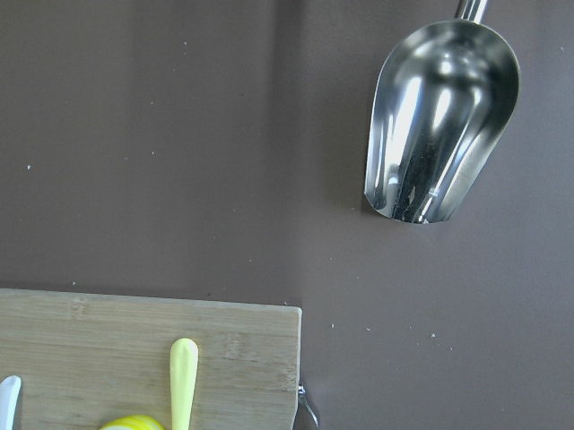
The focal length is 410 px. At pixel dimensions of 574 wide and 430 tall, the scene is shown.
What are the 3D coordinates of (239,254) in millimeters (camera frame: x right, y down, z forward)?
(-40, 34, 347)

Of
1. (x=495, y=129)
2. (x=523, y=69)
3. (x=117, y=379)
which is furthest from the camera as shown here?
(x=117, y=379)

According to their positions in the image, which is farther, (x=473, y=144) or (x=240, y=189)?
(x=240, y=189)

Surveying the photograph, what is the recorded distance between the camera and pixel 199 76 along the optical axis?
0.347 meters

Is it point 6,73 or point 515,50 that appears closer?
point 515,50

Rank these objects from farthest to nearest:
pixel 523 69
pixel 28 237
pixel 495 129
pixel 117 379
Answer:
pixel 28 237, pixel 117 379, pixel 523 69, pixel 495 129

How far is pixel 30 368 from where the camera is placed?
1.147ft

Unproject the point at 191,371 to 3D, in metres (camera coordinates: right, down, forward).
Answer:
(-0.076, 0.125, 0.328)

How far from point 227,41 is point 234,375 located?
0.897 ft

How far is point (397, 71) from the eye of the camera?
29.6 centimetres

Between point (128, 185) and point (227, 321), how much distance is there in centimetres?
14.2

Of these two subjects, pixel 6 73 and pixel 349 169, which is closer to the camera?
pixel 349 169

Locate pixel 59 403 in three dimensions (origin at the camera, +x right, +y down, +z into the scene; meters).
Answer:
(-0.192, 0.160, 0.348)

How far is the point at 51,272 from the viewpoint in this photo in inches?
14.31

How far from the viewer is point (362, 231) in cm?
33.6

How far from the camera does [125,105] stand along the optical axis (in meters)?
0.354

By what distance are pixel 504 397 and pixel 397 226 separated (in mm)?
159

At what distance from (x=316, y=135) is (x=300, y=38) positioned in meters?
0.080

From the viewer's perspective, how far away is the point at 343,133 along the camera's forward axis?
33.6 centimetres

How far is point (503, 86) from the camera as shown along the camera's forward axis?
28.4cm

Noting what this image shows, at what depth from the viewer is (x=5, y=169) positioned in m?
0.366

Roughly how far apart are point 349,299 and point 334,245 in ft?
0.151

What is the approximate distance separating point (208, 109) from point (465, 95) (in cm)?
20.0
